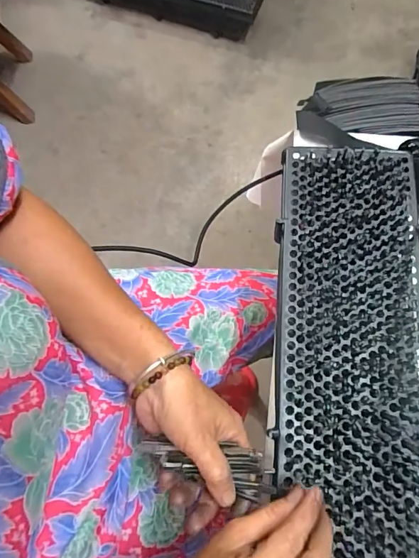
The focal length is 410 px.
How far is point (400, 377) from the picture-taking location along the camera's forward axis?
374 millimetres

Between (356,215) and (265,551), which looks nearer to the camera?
(265,551)

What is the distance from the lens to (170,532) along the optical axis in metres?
0.467

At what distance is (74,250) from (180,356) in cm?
13.2

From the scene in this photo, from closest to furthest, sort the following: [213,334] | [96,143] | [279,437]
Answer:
1. [279,437]
2. [213,334]
3. [96,143]

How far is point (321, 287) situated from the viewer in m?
0.410

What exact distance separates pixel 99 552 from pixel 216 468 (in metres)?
0.153

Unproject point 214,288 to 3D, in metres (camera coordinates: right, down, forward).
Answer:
(0.012, 0.011, 0.551)

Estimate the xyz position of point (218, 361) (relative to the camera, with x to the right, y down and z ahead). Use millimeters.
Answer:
(17, 105, 546)

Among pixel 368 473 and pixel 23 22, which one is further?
pixel 23 22

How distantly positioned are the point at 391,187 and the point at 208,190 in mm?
824

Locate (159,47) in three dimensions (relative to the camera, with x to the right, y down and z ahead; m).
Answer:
(-0.153, -0.782, 1.400)

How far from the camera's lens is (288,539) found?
0.291m

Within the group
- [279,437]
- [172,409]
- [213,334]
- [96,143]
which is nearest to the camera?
[172,409]

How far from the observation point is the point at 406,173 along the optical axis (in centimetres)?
43.0

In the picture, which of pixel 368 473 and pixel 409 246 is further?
pixel 409 246

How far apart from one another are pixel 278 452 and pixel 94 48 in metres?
1.420

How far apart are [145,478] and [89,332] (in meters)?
0.194

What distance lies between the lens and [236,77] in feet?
4.375

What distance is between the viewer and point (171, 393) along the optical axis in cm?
34.6

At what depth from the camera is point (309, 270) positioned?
1.367 feet

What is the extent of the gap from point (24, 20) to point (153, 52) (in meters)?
0.424

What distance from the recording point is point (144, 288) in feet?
1.746
